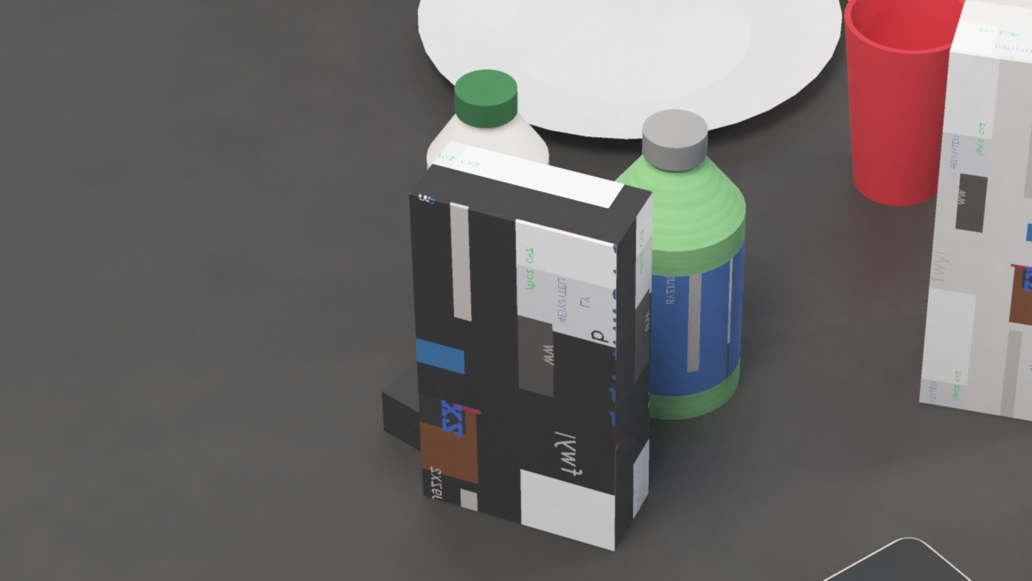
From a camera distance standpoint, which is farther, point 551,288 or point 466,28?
point 466,28

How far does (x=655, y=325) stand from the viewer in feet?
4.815

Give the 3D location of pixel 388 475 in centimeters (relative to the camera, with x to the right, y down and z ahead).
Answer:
(-6.0, 8.7, 147.6)

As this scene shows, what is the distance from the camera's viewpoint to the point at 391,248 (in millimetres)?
1609

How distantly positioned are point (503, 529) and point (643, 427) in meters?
0.082

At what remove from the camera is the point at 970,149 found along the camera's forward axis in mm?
1409

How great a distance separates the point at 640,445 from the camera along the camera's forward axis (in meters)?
1.431

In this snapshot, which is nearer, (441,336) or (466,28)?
(441,336)

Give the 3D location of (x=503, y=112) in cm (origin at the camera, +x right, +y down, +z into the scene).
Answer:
(-0.6, -8.4, 148.3)

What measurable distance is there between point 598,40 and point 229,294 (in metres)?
0.287

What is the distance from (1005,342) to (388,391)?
0.955ft

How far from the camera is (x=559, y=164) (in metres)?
1.662

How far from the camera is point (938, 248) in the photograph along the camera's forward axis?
144.9cm

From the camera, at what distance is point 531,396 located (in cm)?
139.5

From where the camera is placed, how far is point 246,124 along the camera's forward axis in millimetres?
1694

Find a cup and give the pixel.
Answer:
(898,94)

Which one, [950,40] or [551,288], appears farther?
[950,40]

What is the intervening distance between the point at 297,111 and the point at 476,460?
0.336 metres
